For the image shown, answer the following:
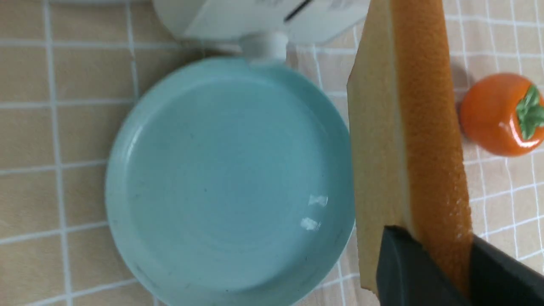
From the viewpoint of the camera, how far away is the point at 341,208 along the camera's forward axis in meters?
0.304

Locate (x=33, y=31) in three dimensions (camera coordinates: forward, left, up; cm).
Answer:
(24.4, 15.3, 8.0)

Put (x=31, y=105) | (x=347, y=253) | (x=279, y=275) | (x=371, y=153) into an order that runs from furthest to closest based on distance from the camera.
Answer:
(x=347, y=253)
(x=279, y=275)
(x=31, y=105)
(x=371, y=153)

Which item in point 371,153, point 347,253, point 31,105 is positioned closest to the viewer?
point 371,153

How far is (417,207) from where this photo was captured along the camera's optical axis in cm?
10.1

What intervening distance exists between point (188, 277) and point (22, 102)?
15.0cm

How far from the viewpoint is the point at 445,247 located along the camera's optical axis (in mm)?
96

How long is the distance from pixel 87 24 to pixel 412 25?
227 mm

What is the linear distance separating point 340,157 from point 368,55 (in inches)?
6.31

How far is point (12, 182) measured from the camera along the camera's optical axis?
8.94 inches

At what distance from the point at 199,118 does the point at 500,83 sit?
0.280 m

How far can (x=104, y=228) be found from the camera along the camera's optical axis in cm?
24.6

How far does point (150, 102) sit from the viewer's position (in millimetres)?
257

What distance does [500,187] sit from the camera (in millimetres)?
446

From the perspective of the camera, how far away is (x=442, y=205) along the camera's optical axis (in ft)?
0.328

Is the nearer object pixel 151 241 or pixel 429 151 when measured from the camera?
pixel 429 151

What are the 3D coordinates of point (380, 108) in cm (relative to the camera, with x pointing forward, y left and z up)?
(13.3, -3.7, 1.7)

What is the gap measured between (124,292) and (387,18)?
22.4 cm

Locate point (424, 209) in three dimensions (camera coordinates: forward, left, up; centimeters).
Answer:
(10.0, -3.9, -1.4)

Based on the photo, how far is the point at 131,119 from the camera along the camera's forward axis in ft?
0.823

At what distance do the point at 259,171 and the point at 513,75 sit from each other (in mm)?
263

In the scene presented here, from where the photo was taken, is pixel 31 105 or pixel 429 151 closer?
pixel 429 151

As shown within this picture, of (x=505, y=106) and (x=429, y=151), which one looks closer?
(x=429, y=151)
